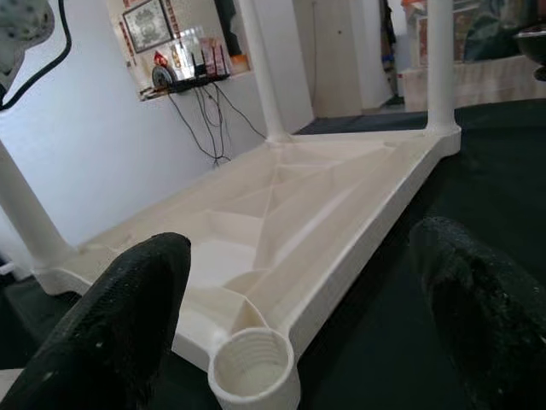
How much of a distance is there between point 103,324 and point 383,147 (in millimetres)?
524

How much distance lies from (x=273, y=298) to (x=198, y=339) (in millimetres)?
65

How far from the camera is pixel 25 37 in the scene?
0.309 metres

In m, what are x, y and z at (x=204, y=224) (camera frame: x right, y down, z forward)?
(-0.088, 0.030, 0.446)

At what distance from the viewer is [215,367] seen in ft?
0.652

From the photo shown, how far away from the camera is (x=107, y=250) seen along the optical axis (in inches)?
16.98

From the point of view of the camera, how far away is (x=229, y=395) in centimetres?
18.1

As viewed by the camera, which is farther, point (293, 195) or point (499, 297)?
point (293, 195)

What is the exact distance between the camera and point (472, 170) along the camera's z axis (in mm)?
452

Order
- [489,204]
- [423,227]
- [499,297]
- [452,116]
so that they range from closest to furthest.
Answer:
[499,297] → [423,227] → [489,204] → [452,116]

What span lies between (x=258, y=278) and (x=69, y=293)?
271 millimetres

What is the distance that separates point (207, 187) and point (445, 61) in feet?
1.296

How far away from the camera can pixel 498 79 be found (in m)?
1.240

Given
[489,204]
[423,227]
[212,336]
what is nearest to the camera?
[423,227]

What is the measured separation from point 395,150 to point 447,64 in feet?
0.446

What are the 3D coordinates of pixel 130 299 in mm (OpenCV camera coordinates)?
(-28, 19, 69)

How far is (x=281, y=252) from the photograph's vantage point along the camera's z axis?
1.163ft

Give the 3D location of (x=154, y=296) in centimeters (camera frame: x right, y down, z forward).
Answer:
(-2.6, 2.1, 7.6)

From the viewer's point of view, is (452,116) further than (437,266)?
Yes

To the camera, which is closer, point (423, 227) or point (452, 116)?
point (423, 227)

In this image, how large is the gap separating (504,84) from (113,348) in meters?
1.515

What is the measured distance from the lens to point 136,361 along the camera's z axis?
69 mm

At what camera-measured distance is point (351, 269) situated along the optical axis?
291mm
